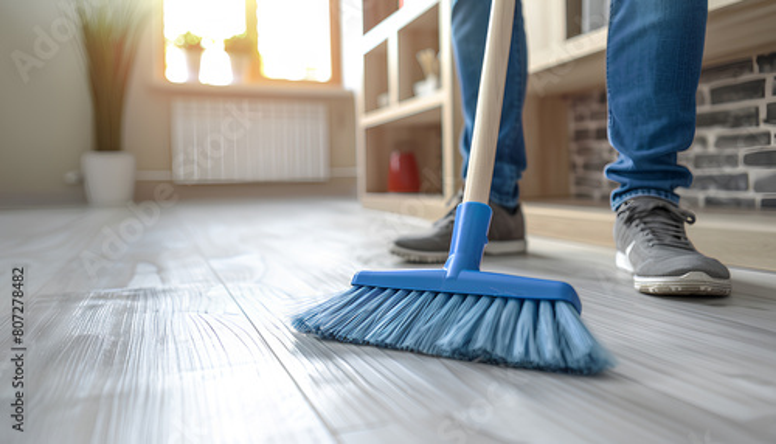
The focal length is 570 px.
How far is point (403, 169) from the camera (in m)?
2.45
